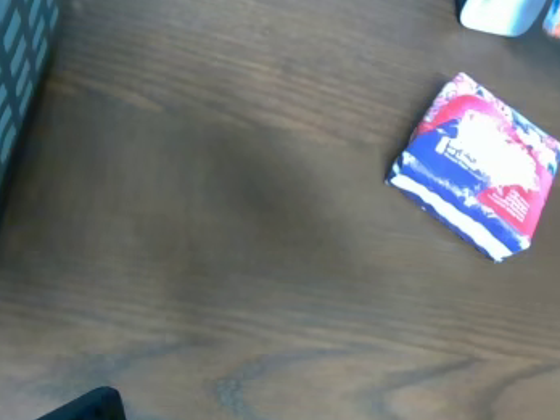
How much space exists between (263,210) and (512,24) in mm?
348

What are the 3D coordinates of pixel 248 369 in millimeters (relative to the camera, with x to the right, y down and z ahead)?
(-22, 116, 386)

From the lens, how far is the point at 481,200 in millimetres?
432

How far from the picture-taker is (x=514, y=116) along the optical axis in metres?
0.471

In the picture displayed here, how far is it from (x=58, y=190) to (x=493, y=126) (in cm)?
36.0

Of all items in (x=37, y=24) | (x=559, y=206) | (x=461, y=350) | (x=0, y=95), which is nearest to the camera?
(x=0, y=95)

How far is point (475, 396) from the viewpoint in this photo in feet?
1.341

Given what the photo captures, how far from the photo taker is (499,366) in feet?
1.388

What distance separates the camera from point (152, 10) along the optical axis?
1.592 ft

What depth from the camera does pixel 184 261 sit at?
0.407m

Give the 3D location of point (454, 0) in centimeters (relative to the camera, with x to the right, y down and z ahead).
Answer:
(19.7, -23.7, 57.4)

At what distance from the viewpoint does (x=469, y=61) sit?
1.787ft

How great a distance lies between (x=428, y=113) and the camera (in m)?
0.468

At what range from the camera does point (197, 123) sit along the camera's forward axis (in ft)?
1.483

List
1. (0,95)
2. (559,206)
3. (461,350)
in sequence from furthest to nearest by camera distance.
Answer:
(559,206), (461,350), (0,95)

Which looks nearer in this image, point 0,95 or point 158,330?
point 0,95

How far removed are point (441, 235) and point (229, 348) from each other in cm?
21.0

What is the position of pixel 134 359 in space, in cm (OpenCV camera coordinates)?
(-9.8, 10.3, 37.6)

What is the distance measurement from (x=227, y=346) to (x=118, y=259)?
0.100 metres

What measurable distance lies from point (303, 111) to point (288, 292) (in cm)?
16.6

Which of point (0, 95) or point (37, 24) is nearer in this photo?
point (0, 95)

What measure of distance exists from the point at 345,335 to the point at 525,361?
16.9cm
